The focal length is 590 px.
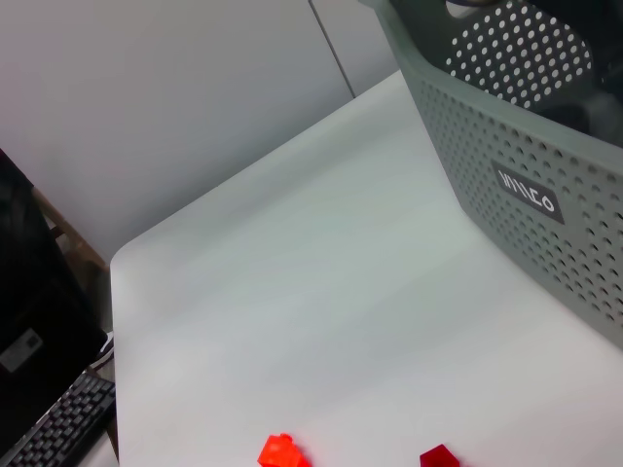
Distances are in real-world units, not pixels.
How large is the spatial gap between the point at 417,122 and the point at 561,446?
1.267 feet

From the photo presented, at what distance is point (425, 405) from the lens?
35.7cm

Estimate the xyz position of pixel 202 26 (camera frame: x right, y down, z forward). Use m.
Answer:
(-0.128, -0.236, 0.666)

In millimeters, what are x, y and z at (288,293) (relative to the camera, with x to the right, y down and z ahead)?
(-25, 48, 500)

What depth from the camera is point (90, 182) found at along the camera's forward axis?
0.715 metres

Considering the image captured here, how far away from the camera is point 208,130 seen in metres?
0.725

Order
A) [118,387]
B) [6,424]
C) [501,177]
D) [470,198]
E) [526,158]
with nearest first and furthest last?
1. [526,158]
2. [501,177]
3. [470,198]
4. [118,387]
5. [6,424]

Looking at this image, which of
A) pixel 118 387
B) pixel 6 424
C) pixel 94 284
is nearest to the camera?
pixel 118 387

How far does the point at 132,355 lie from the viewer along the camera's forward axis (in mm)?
538

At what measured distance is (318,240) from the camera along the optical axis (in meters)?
0.538

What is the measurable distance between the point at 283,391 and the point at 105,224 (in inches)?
16.76

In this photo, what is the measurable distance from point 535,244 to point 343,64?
46.4cm

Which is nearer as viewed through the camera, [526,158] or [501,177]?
[526,158]

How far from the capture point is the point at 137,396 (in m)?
0.490

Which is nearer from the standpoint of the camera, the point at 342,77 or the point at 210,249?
the point at 210,249

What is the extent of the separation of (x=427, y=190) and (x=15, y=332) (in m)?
0.501

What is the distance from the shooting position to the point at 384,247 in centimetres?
48.7

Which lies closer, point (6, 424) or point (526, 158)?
point (526, 158)

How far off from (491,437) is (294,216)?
318mm

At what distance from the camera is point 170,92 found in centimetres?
69.1

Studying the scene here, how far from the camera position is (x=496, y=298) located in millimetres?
393

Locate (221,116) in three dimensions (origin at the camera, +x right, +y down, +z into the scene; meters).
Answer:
(-0.117, -0.147, 0.721)

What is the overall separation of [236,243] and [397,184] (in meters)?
0.176
